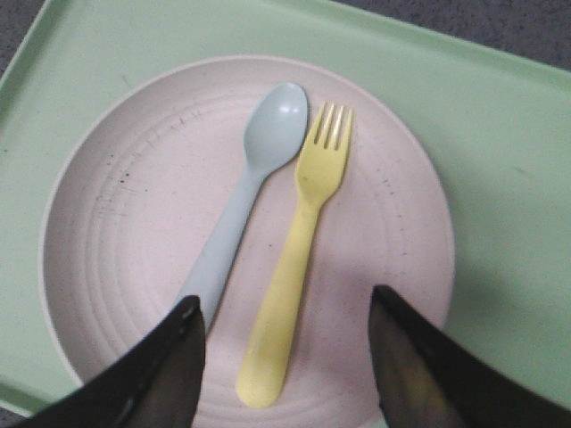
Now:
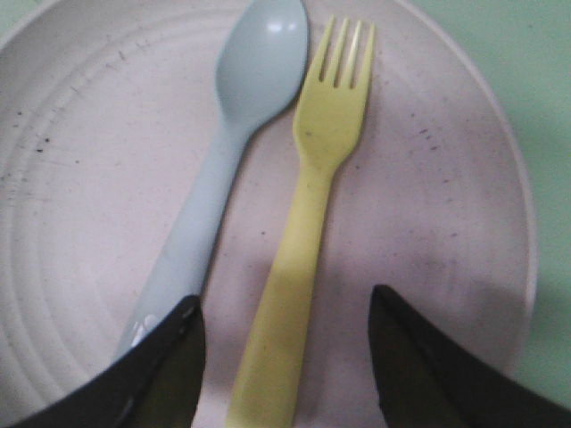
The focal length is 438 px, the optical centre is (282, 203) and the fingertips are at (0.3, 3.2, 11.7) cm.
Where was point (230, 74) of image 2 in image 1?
[254, 136]
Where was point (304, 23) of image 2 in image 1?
[305, 105]
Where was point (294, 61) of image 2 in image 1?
[298, 129]
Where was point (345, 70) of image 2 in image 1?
[332, 137]
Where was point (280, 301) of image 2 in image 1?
[280, 293]
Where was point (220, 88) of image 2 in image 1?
[246, 145]
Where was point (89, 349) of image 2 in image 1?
[145, 319]
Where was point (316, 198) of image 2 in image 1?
[308, 223]
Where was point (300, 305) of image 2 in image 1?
[294, 296]
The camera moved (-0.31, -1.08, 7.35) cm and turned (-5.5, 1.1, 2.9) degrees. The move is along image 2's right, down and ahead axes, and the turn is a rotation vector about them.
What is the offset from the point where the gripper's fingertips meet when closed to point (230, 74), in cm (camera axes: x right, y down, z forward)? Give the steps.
Match in image 1: (254, 136)
Lens distortion: small
Without the rotation = (254, 136) rotated by (5.5, -1.1, -2.9) degrees = (240, 94)
Shift in y = 94 − 74 = 20 px
Pixels from centre = 94 − 203 = -109 px
Depth = (focal length × move down − pixels from centre × move ahead) / shift = (438 × (-1.08) − (-109) × 7.35) / 20 = (-473.04 − (-801.15)) / 20 = 328.11 / 20 = 16.4 cm
Right of the camera = (x − centre x) × depth / focal length = (230 − 282) × 16.4 / 438 = -1.9 cm
Down from the camera = (y − centre y) × depth / focal length = (74 − 203) × 16.4 / 438 = -4.8 cm
Offset = (right, down, depth) − fingertips = (-1.9, -4.8, 16.4) − (0.3, 3.2, 11.7) = (-2.2, -8.0, 4.7) cm
Between the fingers? no
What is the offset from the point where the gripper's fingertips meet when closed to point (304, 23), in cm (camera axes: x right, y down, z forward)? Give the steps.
Match in image 1: (305, 105)
Lens distortion: small
Without the rotation = (305, 105) rotated by (5.5, -1.1, -2.9) degrees = (291, 59)
Shift in y = 59 − 23 = 36 px
Pixels from centre = 59 − 203 = -144 px
Depth = (focal length × move down − pixels from centre × move ahead) / shift = (438 × (-1.08) − (-144) × 7.35) / 36 = (-473.04 − (-1058.4)) / 36 = 585.36 / 36 = 16.3 cm
Right of the camera = (x − centre x) × depth / focal length = (304 − 282) × 16.3 / 438 = 0.8 cm
Down from the camera = (y − centre y) × depth / focal length = (23 − 203) × 16.3 / 438 = -6.7 cm
Offset = (right, down, depth) − fingertips = (0.8, -6.7, 16.3) − (0.3, 3.2, 11.7) = (0.5, -9.9, 4.6) cm
Between the fingers? no
